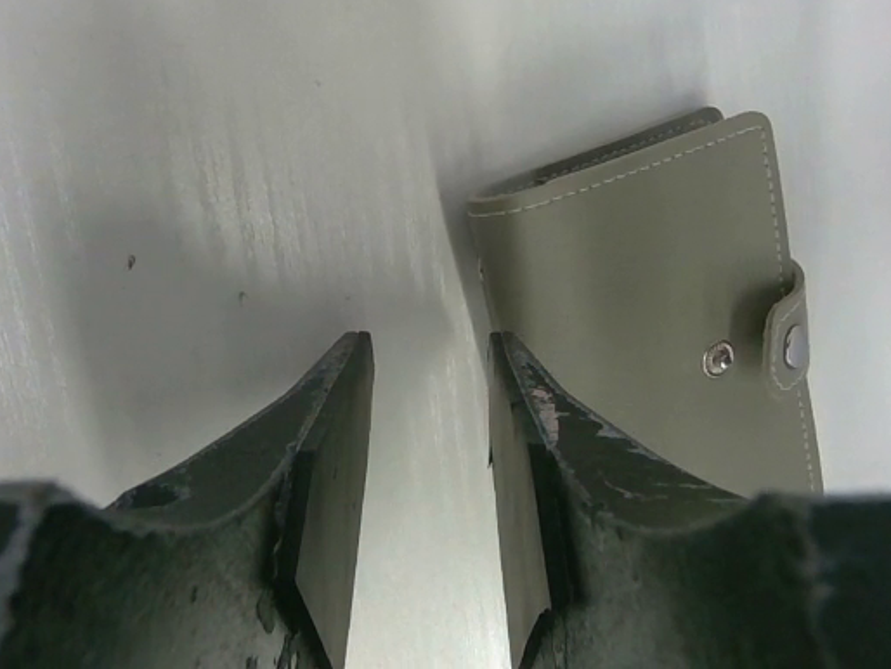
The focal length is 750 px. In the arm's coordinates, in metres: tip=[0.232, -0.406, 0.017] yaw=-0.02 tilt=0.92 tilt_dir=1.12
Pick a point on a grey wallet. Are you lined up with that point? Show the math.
Grey wallet: pixel (642, 274)
Going straight down, the gripper lands at: (406, 341)
Offset right in the image ≈ 0.046 m
Offset up in the image ≈ 0.013 m
Image right, in the arm's axes = (cos(yaw), sin(yaw)) = (cos(-0.02), sin(-0.02)) = (1.000, -0.020)
Image up, in the arm's axes = (-sin(yaw), cos(yaw)) = (0.020, 1.000)
Move = offset right × image right + offset up × image up = 0.046 × (1.000, -0.020) + 0.013 × (0.020, 1.000) = (0.046, 0.012) m
Target = tip + move = (0.232, -0.406) + (0.046, 0.012) = (0.278, -0.394) m
Length of the move = √(0.046² + 0.012²) = 0.048 m
Lined up (within 0.02 m)? 0.048 ≥ 0.02, so no
